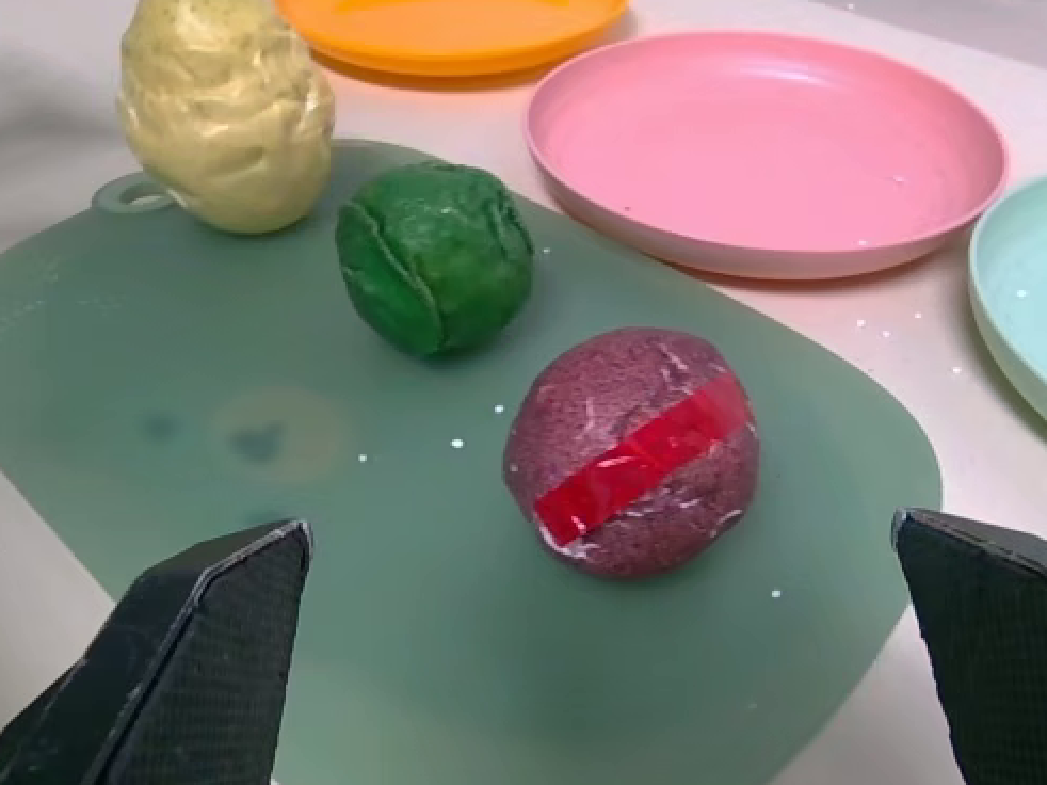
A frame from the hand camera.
Let's figure out how wide the red ball is. approximately 5.8 cm
camera to the red ball distance pls approximately 18.4 cm
